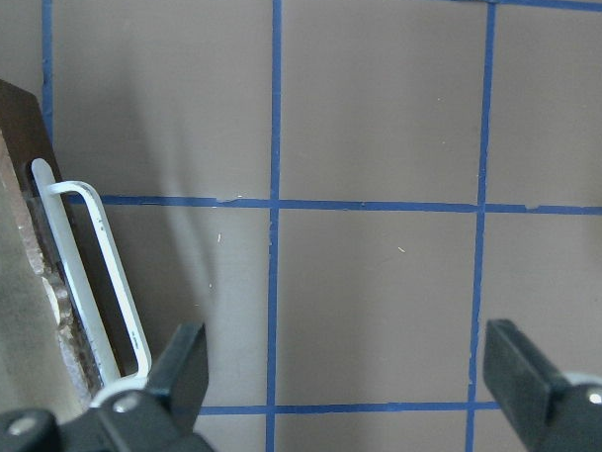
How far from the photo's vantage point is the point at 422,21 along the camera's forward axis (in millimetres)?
501

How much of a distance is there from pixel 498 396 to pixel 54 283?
30.8 cm

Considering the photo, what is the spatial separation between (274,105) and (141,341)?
277 millimetres

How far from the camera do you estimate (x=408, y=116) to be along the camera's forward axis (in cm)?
51.0

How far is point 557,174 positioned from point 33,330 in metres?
0.555

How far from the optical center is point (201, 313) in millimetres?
515

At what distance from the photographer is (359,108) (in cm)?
50.6

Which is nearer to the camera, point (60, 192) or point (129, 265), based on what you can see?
point (60, 192)

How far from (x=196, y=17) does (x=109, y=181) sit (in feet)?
0.642

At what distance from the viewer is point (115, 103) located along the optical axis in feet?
1.601

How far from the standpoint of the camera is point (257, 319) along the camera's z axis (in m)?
0.520

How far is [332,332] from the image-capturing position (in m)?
0.527

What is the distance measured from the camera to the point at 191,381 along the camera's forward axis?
12.6cm

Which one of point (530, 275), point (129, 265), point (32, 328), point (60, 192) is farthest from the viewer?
point (530, 275)

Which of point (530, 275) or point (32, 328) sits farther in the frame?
point (530, 275)

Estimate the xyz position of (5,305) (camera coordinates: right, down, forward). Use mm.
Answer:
(-239, 64, 380)

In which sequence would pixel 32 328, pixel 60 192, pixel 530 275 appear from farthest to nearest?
pixel 530 275 → pixel 32 328 → pixel 60 192

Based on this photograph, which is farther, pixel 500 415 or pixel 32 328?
pixel 500 415

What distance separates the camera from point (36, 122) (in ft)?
1.200

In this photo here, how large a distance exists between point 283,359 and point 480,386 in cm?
23.7

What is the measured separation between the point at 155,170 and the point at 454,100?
0.337m

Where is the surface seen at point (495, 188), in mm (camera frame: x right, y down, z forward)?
(223, -43, 525)

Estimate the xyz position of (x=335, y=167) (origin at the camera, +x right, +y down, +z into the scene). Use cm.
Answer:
(3.8, -6.5, 51.0)
